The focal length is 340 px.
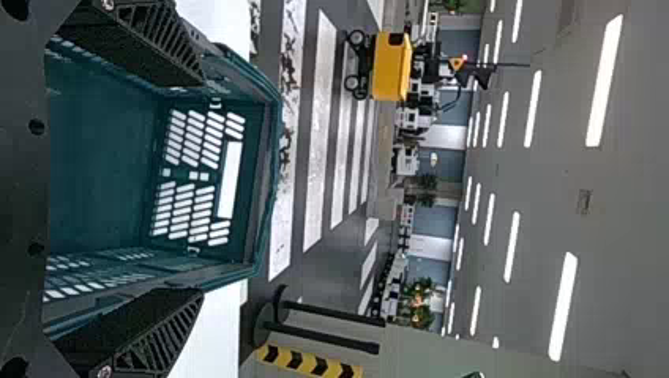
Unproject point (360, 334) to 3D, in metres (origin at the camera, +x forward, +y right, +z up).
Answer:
(2.958, 0.224, -1.280)

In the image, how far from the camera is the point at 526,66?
20.804 feet

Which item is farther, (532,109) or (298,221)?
(532,109)

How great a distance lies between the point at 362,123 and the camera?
5287mm

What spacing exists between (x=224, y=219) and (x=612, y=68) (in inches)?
165.33

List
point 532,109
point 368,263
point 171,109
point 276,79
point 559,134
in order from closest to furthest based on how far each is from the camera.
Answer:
point 171,109, point 276,79, point 559,134, point 532,109, point 368,263

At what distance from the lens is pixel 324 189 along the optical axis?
12.360ft

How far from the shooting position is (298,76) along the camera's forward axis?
8.993ft

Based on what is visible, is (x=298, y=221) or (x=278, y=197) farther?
(x=298, y=221)

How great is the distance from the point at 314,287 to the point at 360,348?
159.7 centimetres

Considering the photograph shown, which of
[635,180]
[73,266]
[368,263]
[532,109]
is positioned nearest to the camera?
[73,266]

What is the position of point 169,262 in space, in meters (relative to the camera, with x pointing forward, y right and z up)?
(0.340, -0.165, -0.075)

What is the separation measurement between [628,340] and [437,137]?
11.824 metres

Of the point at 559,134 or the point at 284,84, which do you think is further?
the point at 559,134

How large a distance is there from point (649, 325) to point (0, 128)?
338.9 centimetres

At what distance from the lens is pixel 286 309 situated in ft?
9.654

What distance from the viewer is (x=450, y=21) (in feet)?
42.011

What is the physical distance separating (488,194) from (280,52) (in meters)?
7.612

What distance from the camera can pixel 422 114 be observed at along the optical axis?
9.455 metres

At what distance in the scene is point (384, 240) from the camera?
34.712ft

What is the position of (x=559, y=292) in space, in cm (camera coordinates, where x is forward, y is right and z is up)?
(380.2, 251.7, -117.7)

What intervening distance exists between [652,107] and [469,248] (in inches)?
322.70

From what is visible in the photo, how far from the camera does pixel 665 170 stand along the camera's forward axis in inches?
94.82
